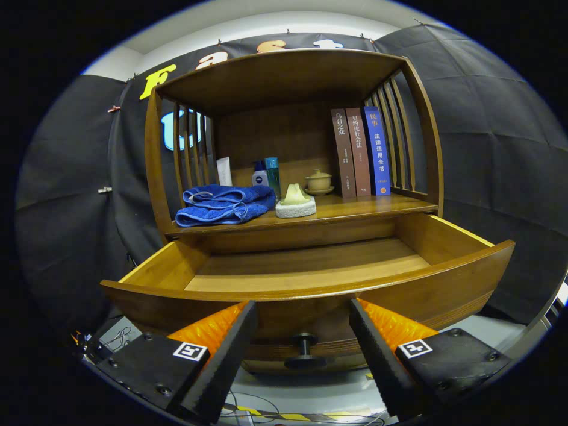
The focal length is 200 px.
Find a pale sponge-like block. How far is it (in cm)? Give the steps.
Position in the image: (295, 203)
Opposite edges: (281, 200), (314, 200)
Size in pixels = 314 - 281 = 33 px
Actual size ≈ 5.9 cm
Depth = focal length * actual size / size in pixels = 200 * 5.9 / 33 = 35.8 cm
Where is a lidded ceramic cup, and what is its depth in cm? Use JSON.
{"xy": [318, 182], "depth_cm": 53.0}
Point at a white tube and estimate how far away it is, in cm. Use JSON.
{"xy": [224, 171], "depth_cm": 53.7}
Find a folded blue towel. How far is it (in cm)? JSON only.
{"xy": [226, 203], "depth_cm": 35.6}
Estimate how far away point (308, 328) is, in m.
0.138
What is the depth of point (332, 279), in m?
0.321
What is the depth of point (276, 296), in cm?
13.4
